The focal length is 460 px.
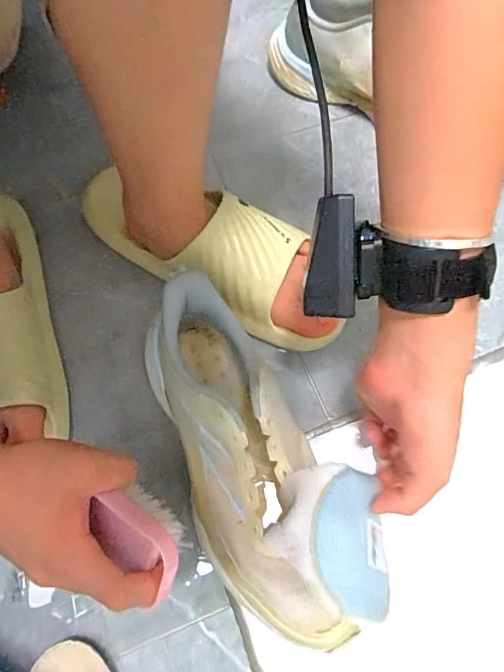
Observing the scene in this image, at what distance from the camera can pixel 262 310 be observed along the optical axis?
384mm

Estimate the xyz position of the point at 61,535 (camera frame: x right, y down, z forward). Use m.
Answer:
(-0.105, 0.110, 0.253)

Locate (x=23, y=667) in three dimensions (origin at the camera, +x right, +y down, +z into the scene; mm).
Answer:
(-159, 230, 319)

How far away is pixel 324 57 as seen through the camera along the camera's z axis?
18.69 inches

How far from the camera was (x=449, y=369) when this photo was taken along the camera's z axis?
0.826ft

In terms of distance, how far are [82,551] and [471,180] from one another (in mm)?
273

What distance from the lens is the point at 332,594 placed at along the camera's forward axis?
27.4cm

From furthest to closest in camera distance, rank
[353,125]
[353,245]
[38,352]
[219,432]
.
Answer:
[353,125] → [38,352] → [219,432] → [353,245]

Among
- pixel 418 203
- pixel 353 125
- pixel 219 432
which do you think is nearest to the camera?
pixel 418 203

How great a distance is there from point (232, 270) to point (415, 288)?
6.62 inches

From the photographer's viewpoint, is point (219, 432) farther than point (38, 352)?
No

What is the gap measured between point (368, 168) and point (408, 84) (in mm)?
303

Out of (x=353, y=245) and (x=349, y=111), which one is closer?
(x=353, y=245)

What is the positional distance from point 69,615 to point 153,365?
191 mm

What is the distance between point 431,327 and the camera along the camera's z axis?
0.246 metres

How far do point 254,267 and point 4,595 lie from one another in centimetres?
31.3

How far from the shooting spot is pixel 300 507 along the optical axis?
0.296 meters

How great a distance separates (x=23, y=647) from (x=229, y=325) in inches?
10.64

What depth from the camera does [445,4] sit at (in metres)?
0.179

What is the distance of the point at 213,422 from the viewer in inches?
12.25

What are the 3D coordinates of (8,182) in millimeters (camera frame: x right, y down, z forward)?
(-232, -146, 437)

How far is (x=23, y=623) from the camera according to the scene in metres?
0.332

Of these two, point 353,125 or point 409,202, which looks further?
point 353,125
